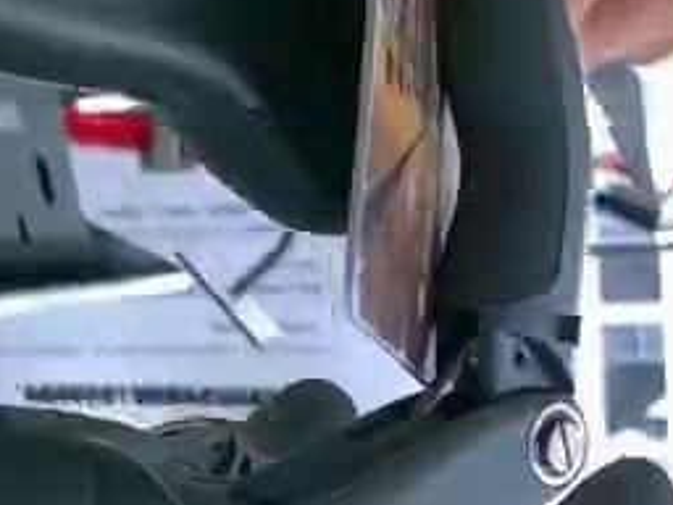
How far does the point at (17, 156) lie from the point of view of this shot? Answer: 1134 millimetres.
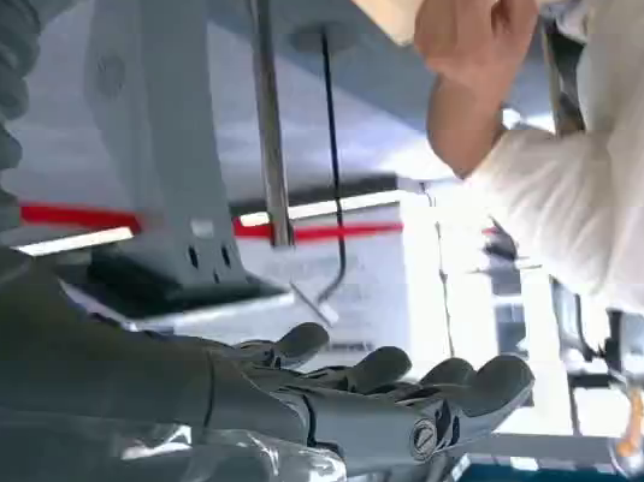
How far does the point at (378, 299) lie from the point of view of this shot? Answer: 4667 millimetres.
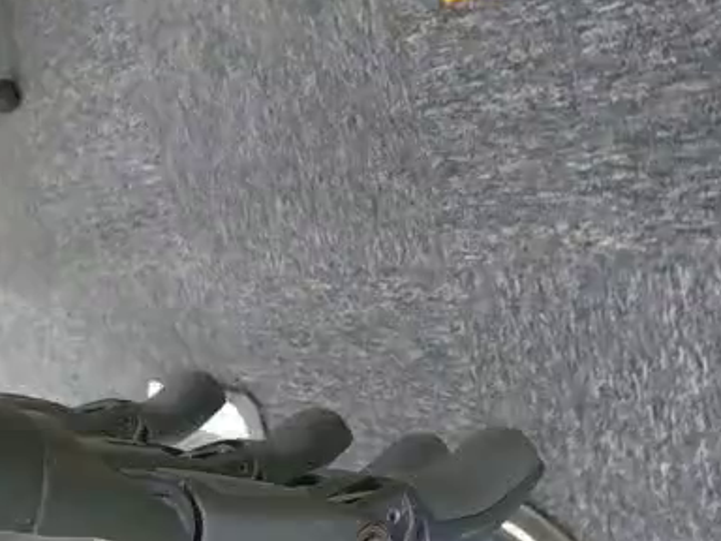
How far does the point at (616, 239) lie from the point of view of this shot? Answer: 698 millimetres.
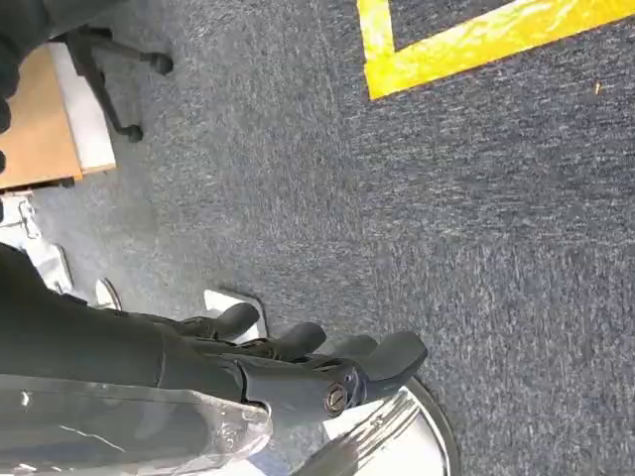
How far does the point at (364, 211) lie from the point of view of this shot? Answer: 823 millimetres.
